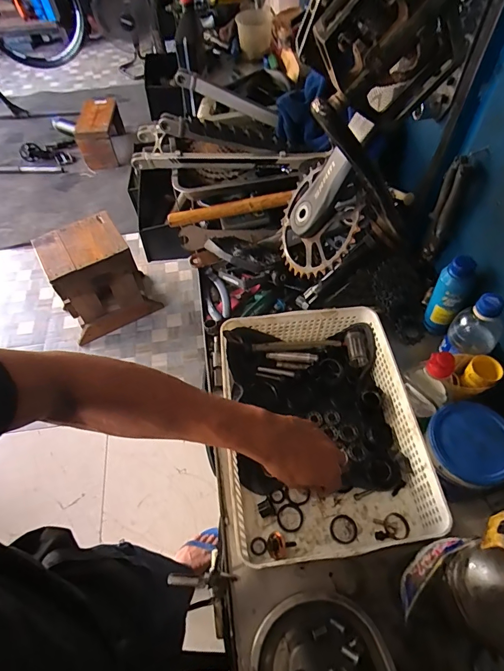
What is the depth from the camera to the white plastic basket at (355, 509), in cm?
55.6
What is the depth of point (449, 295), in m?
0.597
